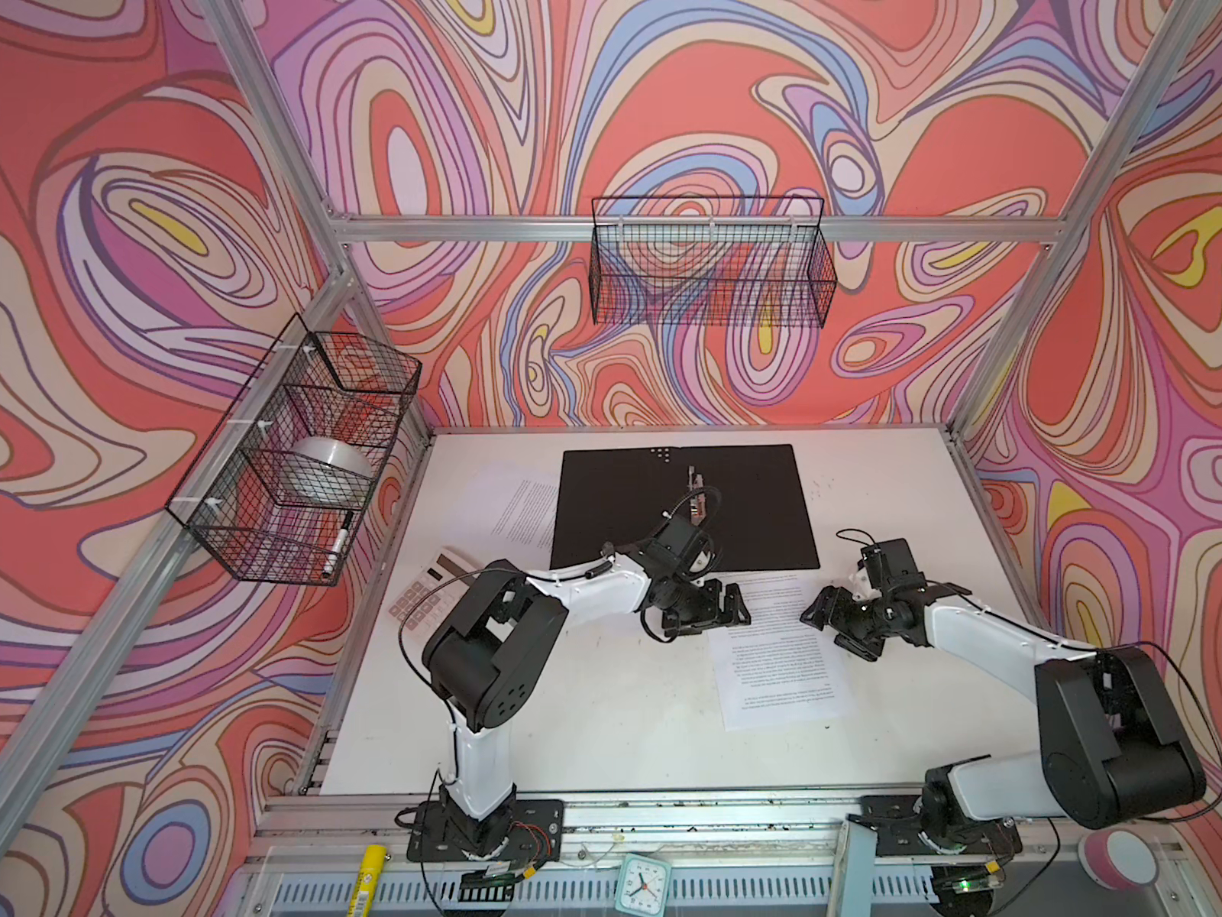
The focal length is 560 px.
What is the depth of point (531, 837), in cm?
73.7
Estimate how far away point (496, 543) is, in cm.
105.1
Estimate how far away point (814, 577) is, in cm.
100.6
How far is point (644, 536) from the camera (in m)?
1.065
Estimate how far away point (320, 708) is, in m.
0.896
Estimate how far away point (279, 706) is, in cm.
80.7
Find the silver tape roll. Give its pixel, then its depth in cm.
(324, 467), 70.4 cm
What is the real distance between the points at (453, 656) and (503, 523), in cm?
58.2
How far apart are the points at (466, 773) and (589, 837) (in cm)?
26.0
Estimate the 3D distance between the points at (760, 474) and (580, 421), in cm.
42.0
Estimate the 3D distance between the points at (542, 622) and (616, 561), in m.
0.180
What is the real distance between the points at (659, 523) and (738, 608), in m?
0.301
